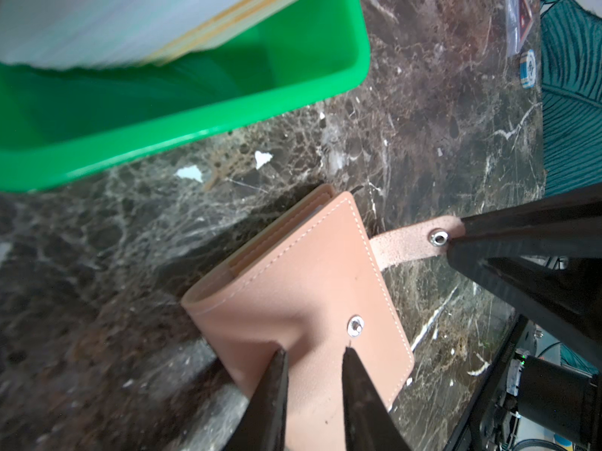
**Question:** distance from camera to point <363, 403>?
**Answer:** Around 6.8 centimeters

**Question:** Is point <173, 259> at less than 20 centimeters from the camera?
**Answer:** Yep

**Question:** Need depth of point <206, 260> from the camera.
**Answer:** Around 9.4 centimeters

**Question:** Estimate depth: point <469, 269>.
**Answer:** Around 12.8 centimeters

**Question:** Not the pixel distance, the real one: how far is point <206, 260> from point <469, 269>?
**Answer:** Around 12.6 centimeters

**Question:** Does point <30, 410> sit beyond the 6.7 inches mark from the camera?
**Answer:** Nope

